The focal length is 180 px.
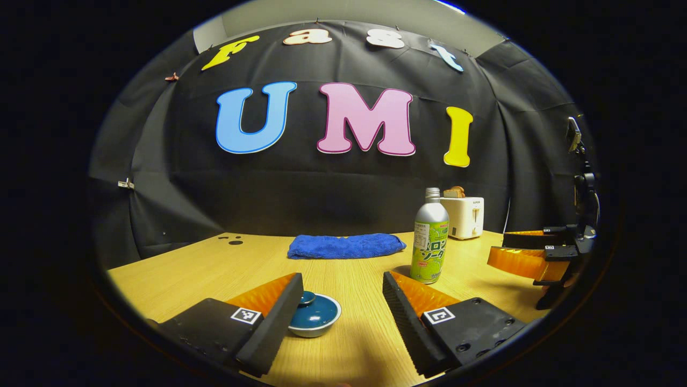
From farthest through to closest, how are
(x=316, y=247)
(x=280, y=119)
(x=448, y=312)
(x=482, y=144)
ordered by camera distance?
(x=482, y=144), (x=280, y=119), (x=316, y=247), (x=448, y=312)

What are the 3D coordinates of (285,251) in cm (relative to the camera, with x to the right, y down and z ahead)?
(-16.9, 18.9, 45.0)

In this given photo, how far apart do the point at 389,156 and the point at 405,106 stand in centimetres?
24.0

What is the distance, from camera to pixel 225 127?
488 mm

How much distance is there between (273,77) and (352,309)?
825 mm

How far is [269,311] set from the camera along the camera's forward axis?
71 mm

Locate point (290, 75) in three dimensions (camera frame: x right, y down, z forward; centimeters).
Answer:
(-20.5, -52.5, 50.0)

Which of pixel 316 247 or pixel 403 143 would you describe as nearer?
pixel 316 247

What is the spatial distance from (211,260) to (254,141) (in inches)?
17.60

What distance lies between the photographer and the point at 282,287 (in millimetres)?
108

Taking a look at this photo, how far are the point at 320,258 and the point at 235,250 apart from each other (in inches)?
10.74

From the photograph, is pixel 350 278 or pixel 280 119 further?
pixel 280 119

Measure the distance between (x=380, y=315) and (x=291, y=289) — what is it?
160 millimetres

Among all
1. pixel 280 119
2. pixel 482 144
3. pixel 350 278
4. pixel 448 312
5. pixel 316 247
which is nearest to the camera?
pixel 448 312

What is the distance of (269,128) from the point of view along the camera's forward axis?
0.515 metres

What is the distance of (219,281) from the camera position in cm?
23.1

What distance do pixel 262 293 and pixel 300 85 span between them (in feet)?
2.258

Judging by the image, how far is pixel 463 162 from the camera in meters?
0.578

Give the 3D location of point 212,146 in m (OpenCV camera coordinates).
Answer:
(-0.501, -0.212, 0.494)

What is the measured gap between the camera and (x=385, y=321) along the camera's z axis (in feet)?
0.536

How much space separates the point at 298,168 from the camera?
0.555m

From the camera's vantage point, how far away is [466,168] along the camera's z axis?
0.586m

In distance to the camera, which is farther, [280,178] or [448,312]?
[280,178]
